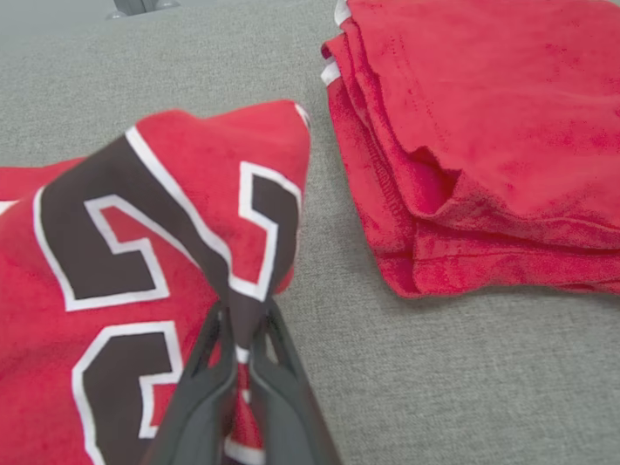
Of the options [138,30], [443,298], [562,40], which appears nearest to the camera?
[443,298]

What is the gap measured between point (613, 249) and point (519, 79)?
78 millimetres

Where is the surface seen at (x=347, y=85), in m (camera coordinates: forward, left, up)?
(0.194, -0.016, 0.065)

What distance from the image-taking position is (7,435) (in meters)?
0.108

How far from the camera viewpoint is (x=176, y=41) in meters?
0.286

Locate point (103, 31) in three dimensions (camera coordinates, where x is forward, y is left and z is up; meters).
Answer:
(0.311, 0.159, 0.157)

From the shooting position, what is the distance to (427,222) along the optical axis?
0.149 metres

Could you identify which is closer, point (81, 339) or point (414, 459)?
point (81, 339)

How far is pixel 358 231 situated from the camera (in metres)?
0.187

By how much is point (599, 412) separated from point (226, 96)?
0.216m

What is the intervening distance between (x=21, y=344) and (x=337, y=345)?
0.347ft

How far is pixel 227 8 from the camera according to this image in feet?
1.032

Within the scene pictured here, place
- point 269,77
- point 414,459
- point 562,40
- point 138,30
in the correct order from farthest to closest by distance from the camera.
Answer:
point 138,30, point 269,77, point 562,40, point 414,459

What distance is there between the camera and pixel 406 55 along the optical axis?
19.0 centimetres

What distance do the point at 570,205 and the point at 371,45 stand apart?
0.100 m

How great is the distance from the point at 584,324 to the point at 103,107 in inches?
10.13

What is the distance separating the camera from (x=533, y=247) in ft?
0.526

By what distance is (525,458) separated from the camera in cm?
14.7

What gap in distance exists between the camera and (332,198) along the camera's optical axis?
7.73 inches

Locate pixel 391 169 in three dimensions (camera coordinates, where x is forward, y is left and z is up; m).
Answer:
(0.157, -0.028, 0.022)

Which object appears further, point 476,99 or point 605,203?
point 476,99

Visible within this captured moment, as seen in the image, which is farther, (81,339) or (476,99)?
(476,99)

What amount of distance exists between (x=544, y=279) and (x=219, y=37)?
239mm
